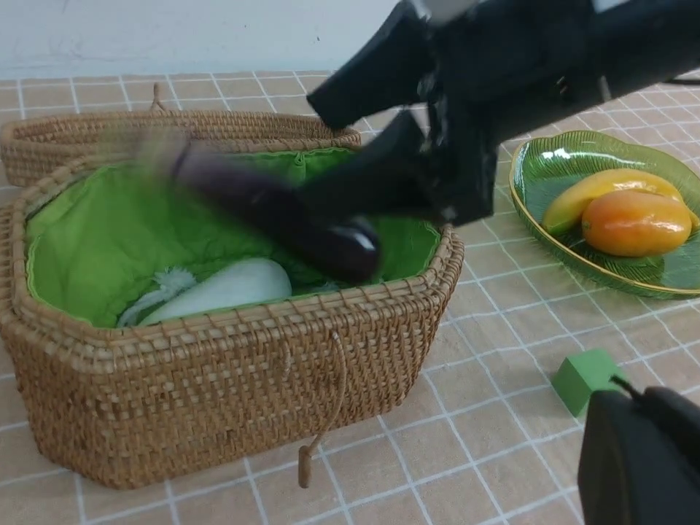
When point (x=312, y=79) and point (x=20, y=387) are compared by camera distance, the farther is point (x=312, y=79).
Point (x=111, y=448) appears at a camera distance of thirty-six centimetres.
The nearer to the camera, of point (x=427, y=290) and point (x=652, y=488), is point (x=652, y=488).
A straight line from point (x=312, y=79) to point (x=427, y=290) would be forty-nine centimetres long.
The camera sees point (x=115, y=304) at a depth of forty-four centimetres.
